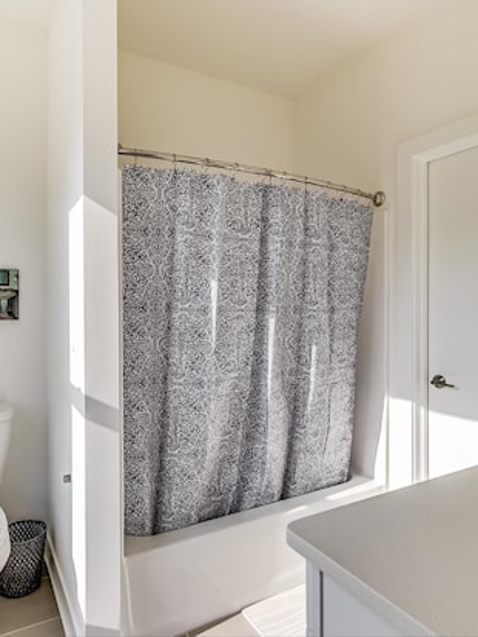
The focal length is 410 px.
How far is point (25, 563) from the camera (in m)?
1.776
